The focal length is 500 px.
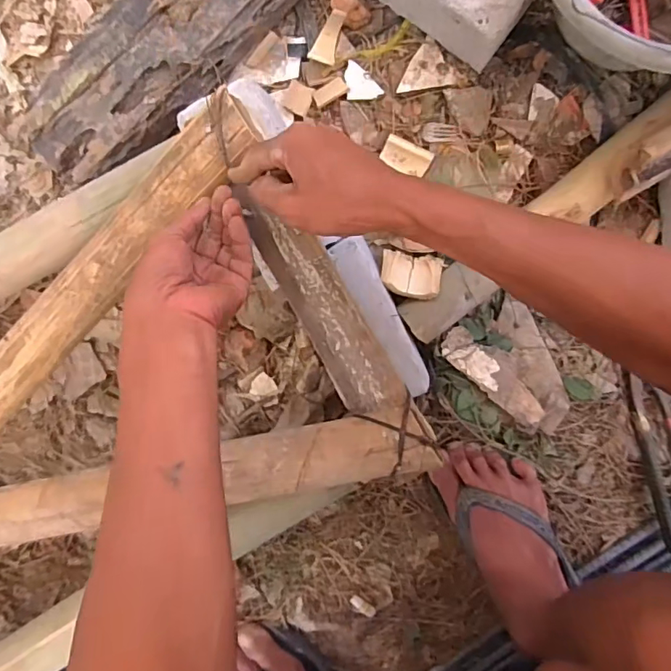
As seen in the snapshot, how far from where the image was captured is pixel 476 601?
632mm

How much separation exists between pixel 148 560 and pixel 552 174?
530mm

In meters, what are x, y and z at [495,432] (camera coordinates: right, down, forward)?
(0.190, 0.107, 0.598)

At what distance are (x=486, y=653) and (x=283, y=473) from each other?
0.36 m

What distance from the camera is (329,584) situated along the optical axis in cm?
65.3

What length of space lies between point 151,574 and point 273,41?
53.1 centimetres

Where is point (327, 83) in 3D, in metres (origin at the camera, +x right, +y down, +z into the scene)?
(-0.009, -0.301, 0.558)

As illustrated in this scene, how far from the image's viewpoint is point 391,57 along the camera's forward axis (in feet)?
1.80

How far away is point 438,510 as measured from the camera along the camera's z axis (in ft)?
2.04

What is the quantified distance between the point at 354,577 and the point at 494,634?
173 millimetres

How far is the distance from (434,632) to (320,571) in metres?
0.15

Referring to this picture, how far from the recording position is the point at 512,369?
577 mm

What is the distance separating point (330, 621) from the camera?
2.152 ft

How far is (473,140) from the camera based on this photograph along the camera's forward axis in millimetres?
549

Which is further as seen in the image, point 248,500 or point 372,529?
point 372,529

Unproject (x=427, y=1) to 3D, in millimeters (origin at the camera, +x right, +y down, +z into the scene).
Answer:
(94, -339, 458)

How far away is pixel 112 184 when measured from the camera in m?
0.48

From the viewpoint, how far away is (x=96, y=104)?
54.1 centimetres

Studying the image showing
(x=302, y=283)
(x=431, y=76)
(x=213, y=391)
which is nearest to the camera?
(x=213, y=391)

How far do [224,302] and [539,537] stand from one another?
16.70 inches

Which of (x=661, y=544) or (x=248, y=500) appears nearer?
(x=248, y=500)

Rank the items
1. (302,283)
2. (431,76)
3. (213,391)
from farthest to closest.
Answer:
(431,76) → (302,283) → (213,391)
